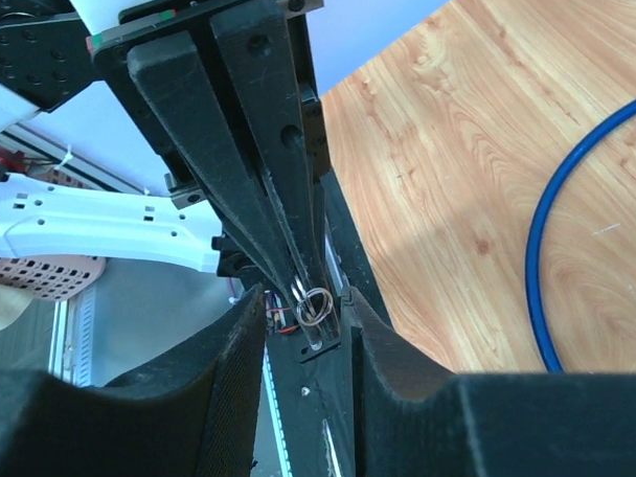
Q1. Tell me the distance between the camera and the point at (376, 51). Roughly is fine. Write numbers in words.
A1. sixty-seven centimetres

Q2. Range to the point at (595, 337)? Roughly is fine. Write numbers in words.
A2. thirty-six centimetres

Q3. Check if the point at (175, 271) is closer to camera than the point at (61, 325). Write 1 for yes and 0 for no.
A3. 1

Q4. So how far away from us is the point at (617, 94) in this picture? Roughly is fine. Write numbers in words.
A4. forty-two centimetres

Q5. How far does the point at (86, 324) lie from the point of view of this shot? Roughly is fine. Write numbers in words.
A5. seventy-eight centimetres

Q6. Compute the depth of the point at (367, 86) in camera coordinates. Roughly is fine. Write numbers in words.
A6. sixty-two centimetres

